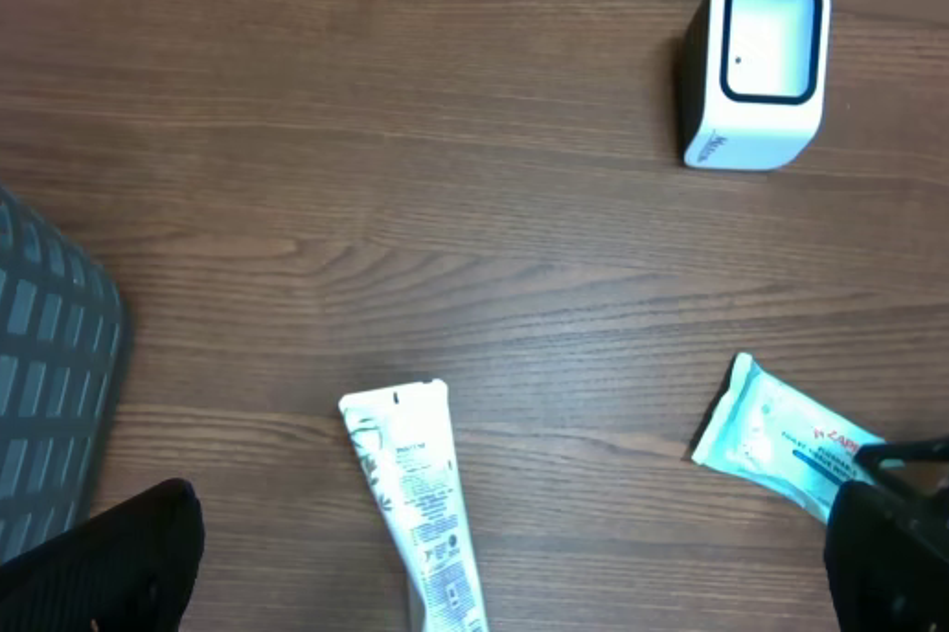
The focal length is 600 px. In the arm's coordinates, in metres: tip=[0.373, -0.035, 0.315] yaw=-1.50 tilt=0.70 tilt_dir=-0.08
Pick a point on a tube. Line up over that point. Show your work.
Tube: pixel (394, 417)
Going straight down, the gripper lands at: (445, 463)
Offset right in the picture ≈ -0.033 m
Offset up in the picture ≈ 0.028 m
Picture right, in the arm's axes = (cos(yaw), sin(yaw)) = (cos(-1.50), sin(-1.50)) = (0.071, -0.997)
Picture up, in the arm's axes = (-sin(yaw), cos(yaw)) = (0.997, 0.071)
Move = offset right * picture right + offset up * picture up = -0.033 * (0.071, -0.997) + 0.028 * (0.997, 0.071) = (0.026, 0.035) m
Goal = tip + move = (0.373, -0.035) + (0.026, 0.035) = (0.399, 0.000) m
Distance to move = sqrt(0.026^2 + 0.035^2) = 0.044 m
Already lined up (within 0.02 m)? 0.044 >= 0.02, so no
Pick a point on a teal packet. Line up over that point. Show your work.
Teal packet: pixel (778, 441)
Going straight down, the gripper lands at: (445, 463)
Offset right in the picture ≈ 0.227 m
Offset up in the picture ≈ 0.015 m
Picture right, in the arm's axes = (cos(yaw), sin(yaw)) = (cos(-1.50), sin(-1.50)) = (0.071, -0.997)
Picture up, in the arm's axes = (-sin(yaw), cos(yaw)) = (0.997, 0.071)
Move = offset right * picture right + offset up * picture up = 0.227 * (0.071, -0.997) + 0.015 * (0.997, 0.071) = (0.031, -0.225) m
Goal = tip + move = (0.373, -0.035) + (0.031, -0.225) = (0.404, -0.260) m
Distance to move = sqrt(0.031^2 + (-0.225)^2) = 0.227 m
Already lined up (within 0.02 m)? 0.227 >= 0.02, so no
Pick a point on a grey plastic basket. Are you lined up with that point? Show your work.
Grey plastic basket: pixel (21, 327)
Going straight down, the gripper lands at: (445, 463)
Offset right in the picture ≈ -0.196 m
Offset up in the picture ≈ 0.060 m
Picture right, in the arm's axes = (cos(yaw), sin(yaw)) = (cos(-1.50), sin(-1.50)) = (0.071, -0.997)
Picture up, in the arm's axes = (-sin(yaw), cos(yaw)) = (0.997, 0.071)
Move = offset right * picture right + offset up * picture up = -0.196 * (0.071, -0.997) + 0.060 * (0.997, 0.071) = (0.046, 0.200) m
Goal = tip + move = (0.373, -0.035) + (0.046, 0.200) = (0.419, 0.165) m
Distance to move = sqrt(0.046^2 + 0.200^2) = 0.205 m
Lined up (within 0.02 m)? 0.205 >= 0.02, so no
